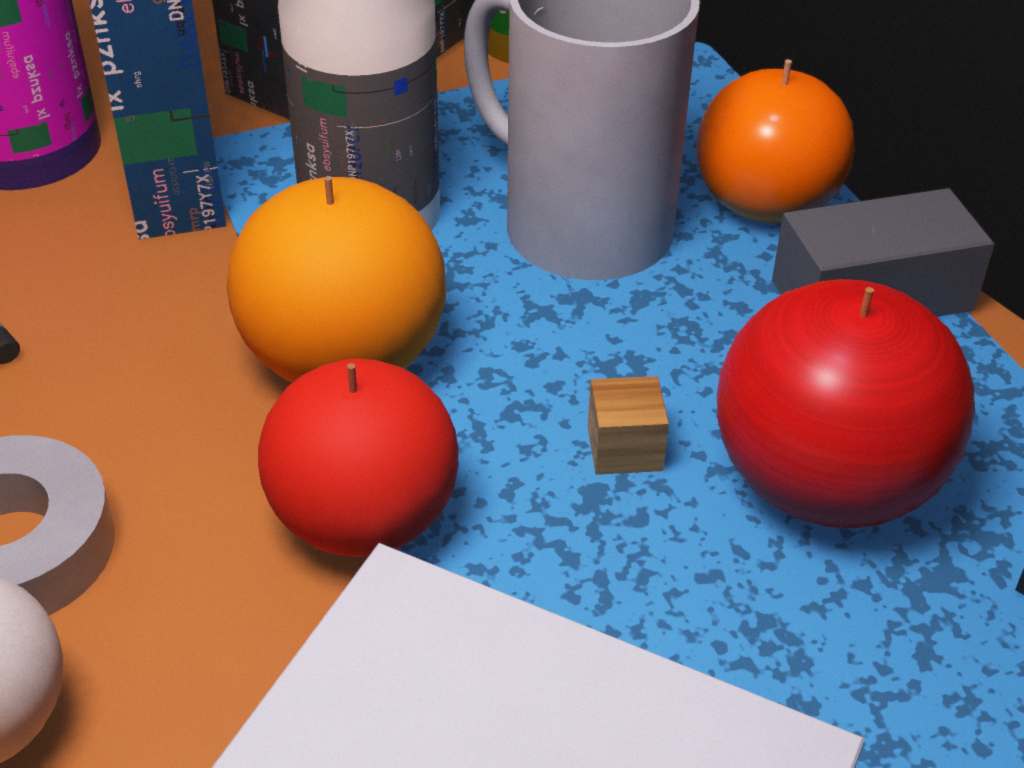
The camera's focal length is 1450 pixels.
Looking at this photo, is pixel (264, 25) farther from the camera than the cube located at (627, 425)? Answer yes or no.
Yes

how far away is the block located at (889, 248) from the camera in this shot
Around 54.4 centimeters

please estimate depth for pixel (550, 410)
Around 52.9 centimeters

